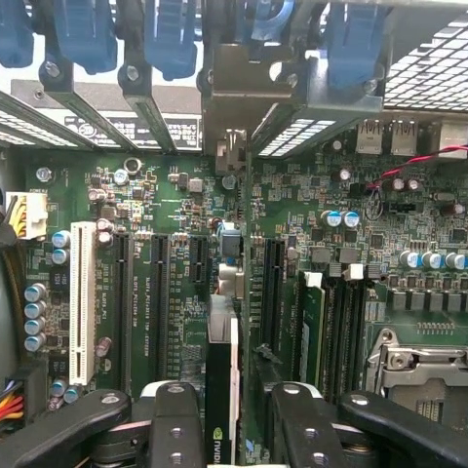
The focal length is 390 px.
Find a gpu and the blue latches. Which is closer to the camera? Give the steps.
Gpu: at (221, 390), depth ≈ 13.5 cm
Blue latches: at (170, 40), depth ≈ 8.3 cm
Depths: 8.3 < 13.5
Closer: blue latches
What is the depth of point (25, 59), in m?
0.092
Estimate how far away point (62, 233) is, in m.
0.203
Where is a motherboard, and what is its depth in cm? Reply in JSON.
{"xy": [179, 194], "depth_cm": 20.9}
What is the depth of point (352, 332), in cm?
21.2
